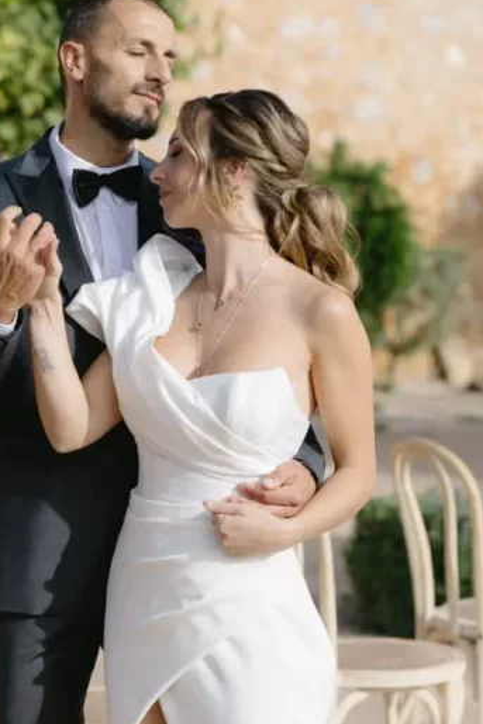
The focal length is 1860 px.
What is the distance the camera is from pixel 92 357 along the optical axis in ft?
10.2

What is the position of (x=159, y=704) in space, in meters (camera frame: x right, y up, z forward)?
(-0.13, -0.54, 2.92)

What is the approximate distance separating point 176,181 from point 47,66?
34.9 feet

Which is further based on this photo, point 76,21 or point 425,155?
point 425,155

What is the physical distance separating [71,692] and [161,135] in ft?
44.3

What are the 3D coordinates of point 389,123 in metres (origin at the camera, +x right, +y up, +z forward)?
(1.41, 2.27, 18.01)

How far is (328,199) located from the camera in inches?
120

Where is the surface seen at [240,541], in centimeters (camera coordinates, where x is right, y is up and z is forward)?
(0, -28, 287)

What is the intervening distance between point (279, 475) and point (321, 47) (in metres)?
14.9

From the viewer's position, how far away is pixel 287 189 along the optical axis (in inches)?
118

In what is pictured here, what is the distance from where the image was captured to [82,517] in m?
3.09

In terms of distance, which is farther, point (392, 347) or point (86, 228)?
point (392, 347)

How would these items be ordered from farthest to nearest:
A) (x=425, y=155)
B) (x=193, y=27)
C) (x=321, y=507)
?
(x=425, y=155)
(x=193, y=27)
(x=321, y=507)

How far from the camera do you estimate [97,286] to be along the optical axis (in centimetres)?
306

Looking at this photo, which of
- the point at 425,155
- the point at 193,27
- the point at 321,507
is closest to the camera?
the point at 321,507

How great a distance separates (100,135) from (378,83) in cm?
1494

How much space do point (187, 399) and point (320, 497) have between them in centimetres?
26

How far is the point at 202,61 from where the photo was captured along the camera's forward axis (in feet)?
52.4

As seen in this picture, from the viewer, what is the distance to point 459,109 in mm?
18483

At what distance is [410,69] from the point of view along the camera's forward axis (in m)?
18.1

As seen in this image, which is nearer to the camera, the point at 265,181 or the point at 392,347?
the point at 265,181

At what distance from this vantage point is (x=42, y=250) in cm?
282

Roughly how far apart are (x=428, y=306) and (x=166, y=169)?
580 inches
